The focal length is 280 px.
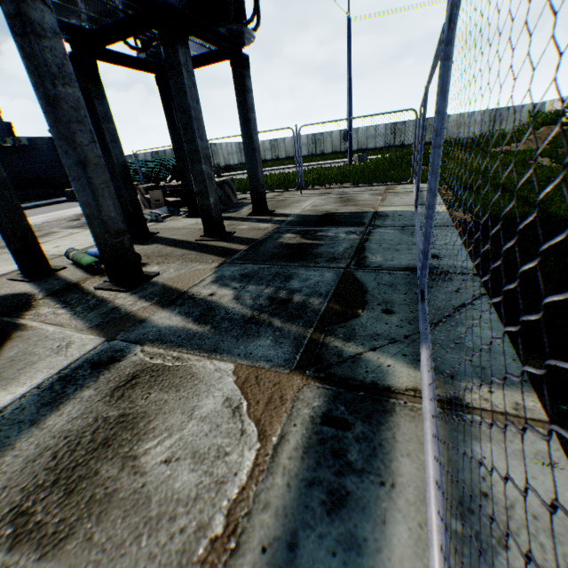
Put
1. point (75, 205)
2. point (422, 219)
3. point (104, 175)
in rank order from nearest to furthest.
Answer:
point (104, 175) < point (422, 219) < point (75, 205)

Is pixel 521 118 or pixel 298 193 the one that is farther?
pixel 521 118

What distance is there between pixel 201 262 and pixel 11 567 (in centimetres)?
370

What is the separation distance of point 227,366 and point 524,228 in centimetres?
505

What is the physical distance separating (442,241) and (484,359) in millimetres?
2696

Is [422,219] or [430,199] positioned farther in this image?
[422,219]

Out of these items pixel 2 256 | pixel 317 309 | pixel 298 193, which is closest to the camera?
pixel 317 309

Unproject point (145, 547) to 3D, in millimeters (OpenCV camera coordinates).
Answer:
(-592, 1121, 1210)

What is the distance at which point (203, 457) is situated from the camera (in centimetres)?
155

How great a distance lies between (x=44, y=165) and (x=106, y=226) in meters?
30.5

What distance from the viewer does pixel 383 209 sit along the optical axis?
21.8ft

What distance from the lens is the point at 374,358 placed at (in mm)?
2113

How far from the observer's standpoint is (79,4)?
4285mm

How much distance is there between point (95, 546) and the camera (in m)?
1.23

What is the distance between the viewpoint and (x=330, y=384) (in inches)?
75.7

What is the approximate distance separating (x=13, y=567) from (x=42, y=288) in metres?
4.06

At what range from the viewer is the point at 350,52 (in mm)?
16297

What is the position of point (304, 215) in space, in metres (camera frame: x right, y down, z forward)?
(0.51, -1.69, 6.96)

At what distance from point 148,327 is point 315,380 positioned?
184 centimetres

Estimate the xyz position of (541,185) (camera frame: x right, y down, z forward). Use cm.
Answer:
(639, -243, 704)

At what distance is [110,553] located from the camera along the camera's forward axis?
1.20 meters

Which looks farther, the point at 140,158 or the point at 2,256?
the point at 140,158

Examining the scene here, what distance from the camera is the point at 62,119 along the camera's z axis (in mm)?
3078
